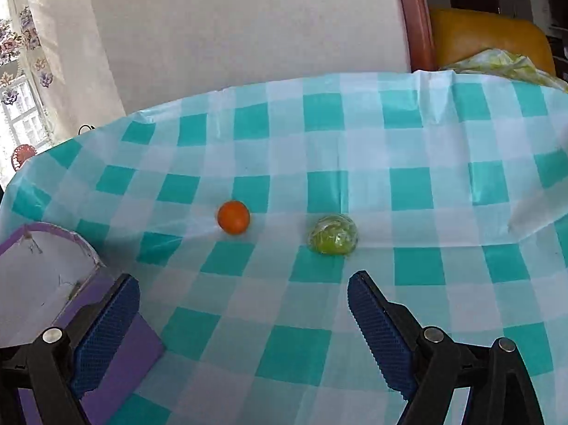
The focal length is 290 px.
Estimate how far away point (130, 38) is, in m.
0.757
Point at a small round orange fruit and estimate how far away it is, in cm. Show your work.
Location: (234, 217)
Edge pixels: (222, 205), (246, 229)
Size in pixels = √((246 - 222)² + (229 - 205)²) = 34 px
Real size ≈ 4.4 cm
Distance from the camera = focal length · real size / size in pixels = 290 · 4.4 / 34 = 37.5 cm
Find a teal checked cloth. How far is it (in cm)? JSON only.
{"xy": [476, 188], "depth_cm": 27.6}
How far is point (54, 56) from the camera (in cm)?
78.4
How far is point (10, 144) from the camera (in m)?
0.946
